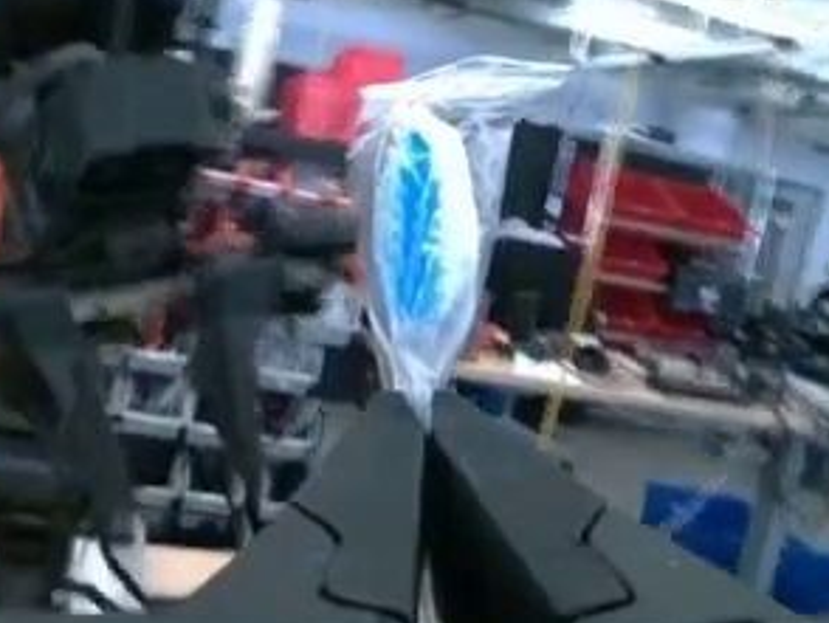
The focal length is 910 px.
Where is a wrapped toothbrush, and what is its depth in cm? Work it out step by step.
Pixel: (413, 229)
Endpoints: (364, 266), (482, 256)
Apparent size = √((482 − 364)² + (266 − 256)²) = 118 px
Physical size ≈ 1.4 cm
Distance = focal length × physical size / apparent size = 910 × 1.4 / 118 = 10.8 cm
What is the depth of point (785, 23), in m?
4.74
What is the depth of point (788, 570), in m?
2.88
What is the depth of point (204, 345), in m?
0.34
